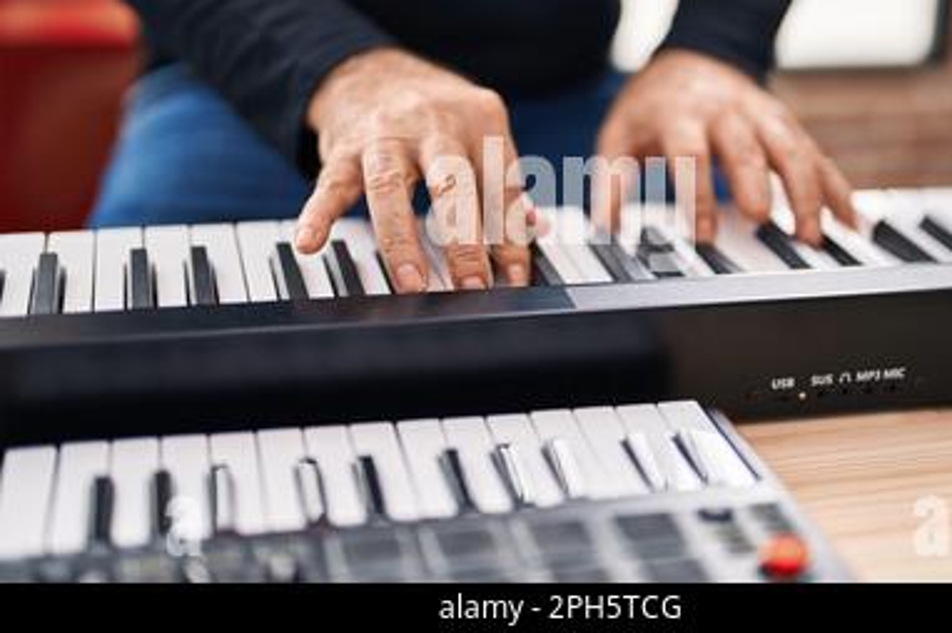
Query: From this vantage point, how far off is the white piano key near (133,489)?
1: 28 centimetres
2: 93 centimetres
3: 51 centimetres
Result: 2
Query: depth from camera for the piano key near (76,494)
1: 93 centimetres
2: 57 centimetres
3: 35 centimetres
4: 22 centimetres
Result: 1
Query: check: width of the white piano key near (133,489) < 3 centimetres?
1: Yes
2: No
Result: 1
